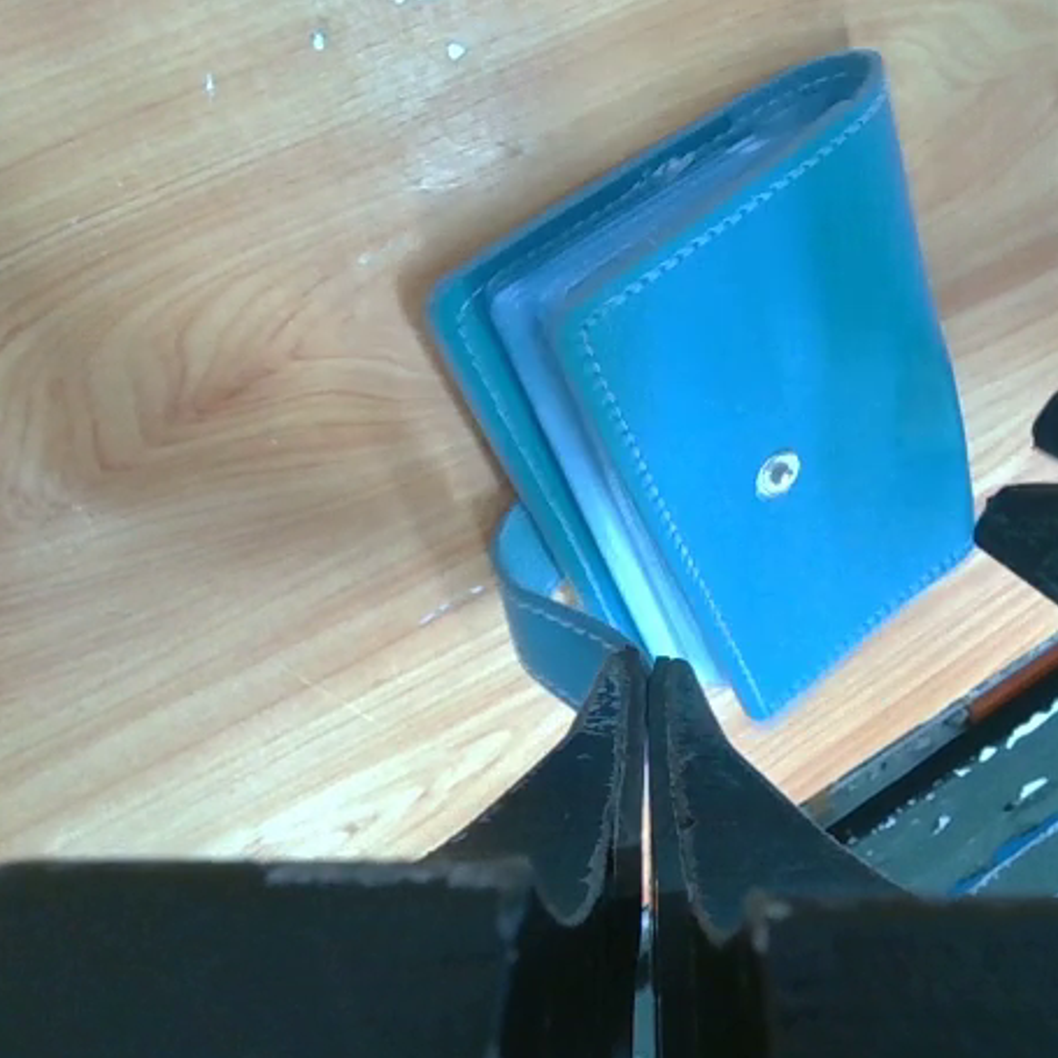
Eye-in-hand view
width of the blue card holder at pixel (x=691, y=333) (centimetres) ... 8.1
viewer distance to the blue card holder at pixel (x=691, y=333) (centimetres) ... 14.7
